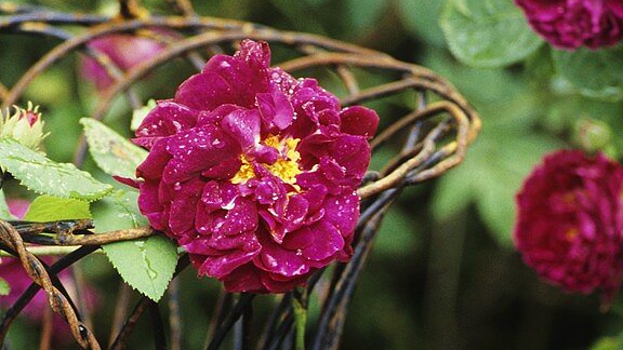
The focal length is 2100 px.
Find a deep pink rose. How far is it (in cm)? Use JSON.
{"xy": [256, 171], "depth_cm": 70.8}
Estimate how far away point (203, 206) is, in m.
0.70
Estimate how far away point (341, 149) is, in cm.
72.4
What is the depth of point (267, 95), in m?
0.71
